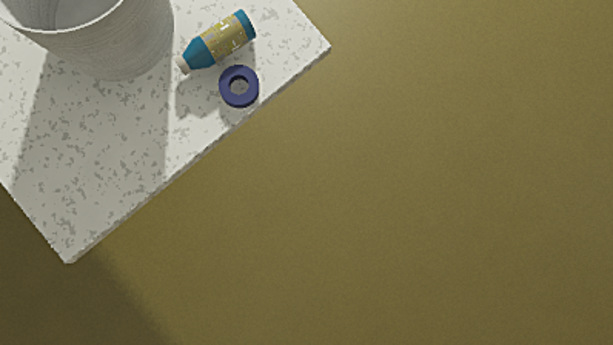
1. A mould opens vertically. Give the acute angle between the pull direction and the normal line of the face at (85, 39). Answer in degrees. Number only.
86
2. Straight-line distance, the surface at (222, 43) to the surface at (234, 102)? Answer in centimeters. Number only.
9
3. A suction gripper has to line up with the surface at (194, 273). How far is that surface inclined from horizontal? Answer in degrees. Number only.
0
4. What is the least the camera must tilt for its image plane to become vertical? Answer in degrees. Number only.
80
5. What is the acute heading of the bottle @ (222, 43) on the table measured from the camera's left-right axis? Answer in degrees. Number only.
34
